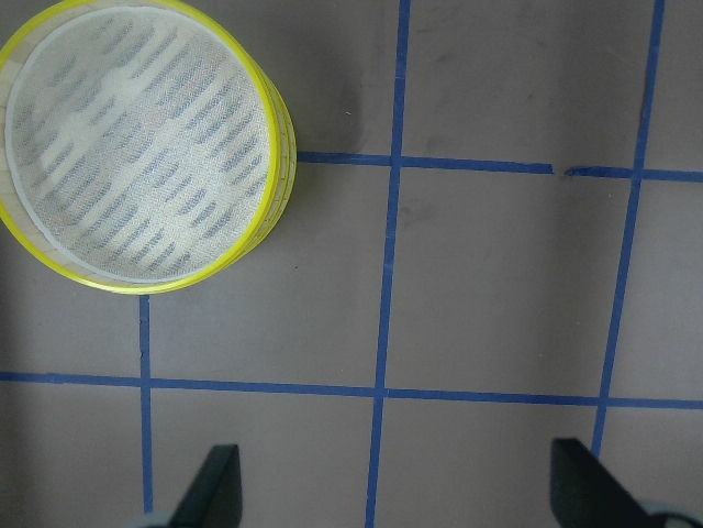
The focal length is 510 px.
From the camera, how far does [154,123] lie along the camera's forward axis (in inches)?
15.81

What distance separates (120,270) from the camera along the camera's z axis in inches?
16.18

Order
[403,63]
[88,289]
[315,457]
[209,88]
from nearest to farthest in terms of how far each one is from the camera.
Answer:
[209,88] < [403,63] < [88,289] < [315,457]

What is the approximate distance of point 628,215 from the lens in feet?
1.640

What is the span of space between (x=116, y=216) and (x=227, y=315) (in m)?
0.154

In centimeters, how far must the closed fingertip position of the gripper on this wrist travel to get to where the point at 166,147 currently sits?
33.1

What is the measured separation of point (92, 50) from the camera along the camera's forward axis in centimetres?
38.9

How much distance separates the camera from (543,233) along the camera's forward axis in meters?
0.503

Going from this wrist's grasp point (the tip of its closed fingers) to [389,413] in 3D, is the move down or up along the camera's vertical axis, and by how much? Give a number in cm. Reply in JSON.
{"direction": "down", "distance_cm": 10.2}

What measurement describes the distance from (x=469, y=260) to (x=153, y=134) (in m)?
0.310

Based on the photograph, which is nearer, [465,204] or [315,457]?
[465,204]

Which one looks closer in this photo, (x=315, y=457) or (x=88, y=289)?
(x=88, y=289)

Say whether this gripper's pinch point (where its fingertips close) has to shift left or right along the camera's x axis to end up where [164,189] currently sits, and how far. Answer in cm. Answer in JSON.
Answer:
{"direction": "left", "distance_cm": 16.8}

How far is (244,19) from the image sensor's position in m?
0.466

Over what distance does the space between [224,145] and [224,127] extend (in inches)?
0.57

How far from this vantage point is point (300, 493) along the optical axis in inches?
21.87

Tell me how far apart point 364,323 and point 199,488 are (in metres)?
0.404

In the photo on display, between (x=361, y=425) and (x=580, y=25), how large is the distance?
1.466 feet

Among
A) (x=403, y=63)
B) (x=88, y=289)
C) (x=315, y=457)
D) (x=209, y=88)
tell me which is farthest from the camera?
(x=315, y=457)

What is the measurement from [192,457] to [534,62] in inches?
20.88

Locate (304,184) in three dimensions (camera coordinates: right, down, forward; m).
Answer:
(-0.052, -0.074, 0.494)

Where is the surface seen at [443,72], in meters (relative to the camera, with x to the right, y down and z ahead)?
(0.080, -0.176, 0.475)

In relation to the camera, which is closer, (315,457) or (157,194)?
(157,194)

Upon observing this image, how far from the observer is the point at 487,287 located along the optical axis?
0.514 meters

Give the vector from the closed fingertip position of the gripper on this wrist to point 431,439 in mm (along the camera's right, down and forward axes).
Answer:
(67, 132, 384)

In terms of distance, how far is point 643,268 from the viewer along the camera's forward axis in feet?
1.673

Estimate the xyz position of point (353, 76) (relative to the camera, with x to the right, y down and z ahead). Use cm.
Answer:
(-0.5, -17.2, 47.6)
